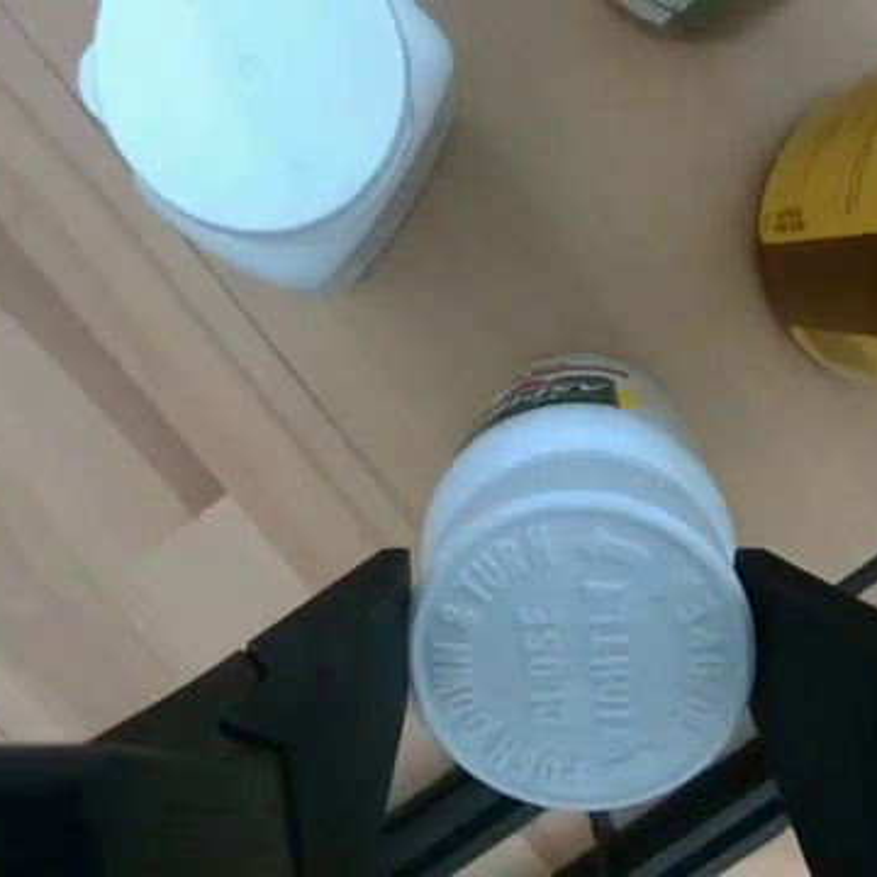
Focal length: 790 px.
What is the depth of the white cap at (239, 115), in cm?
9.9
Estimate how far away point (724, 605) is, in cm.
9.1
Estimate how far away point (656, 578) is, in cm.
9.1
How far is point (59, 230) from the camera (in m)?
0.223
